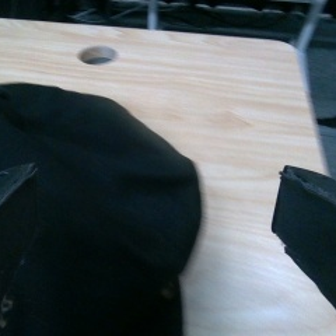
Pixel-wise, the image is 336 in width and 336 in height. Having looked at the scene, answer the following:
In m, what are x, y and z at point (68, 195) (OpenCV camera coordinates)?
(-0.069, 0.019, 0.204)

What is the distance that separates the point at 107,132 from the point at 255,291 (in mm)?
161

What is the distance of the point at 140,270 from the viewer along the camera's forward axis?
0.609ft

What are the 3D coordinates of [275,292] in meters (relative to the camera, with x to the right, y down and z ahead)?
(0.067, 0.079, 0.203)

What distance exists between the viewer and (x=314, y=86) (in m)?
1.45

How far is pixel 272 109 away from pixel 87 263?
0.811ft

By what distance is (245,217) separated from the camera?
0.24m

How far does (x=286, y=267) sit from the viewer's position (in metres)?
0.22

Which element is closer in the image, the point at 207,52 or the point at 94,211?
the point at 94,211

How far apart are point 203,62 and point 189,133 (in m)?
0.14

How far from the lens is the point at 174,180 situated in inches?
9.36

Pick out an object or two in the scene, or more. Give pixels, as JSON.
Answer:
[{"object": "cap", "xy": [39, 203]}]

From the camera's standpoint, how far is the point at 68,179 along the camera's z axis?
8.42 inches

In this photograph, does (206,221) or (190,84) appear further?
(190,84)

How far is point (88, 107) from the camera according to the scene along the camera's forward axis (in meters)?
0.27

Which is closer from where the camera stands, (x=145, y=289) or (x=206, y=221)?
(x=145, y=289)

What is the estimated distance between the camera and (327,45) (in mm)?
1711

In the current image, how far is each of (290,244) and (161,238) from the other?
12.2 cm
